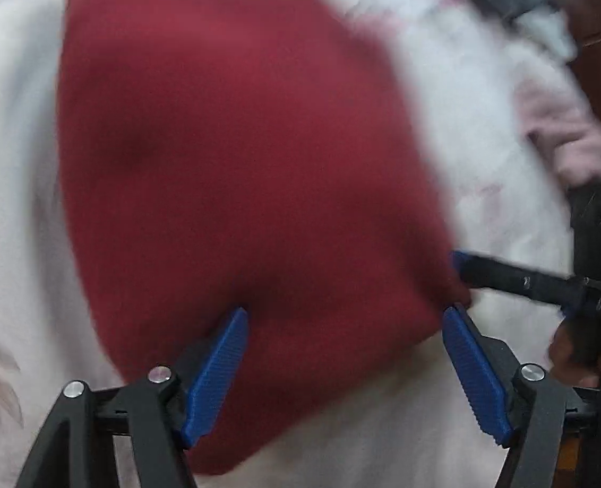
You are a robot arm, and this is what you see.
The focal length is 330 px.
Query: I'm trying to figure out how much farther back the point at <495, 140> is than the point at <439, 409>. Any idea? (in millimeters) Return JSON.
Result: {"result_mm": 137}
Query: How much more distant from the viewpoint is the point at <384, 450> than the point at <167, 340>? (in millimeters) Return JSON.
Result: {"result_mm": 72}
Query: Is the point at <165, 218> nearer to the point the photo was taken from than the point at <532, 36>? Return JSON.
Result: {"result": true}
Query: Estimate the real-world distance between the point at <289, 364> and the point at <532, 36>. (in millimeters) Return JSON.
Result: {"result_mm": 861}
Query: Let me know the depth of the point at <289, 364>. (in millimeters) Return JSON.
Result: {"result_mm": 153}
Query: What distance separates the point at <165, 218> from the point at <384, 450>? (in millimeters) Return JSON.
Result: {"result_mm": 210}
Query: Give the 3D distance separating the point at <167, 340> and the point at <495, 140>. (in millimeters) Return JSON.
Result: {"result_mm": 443}
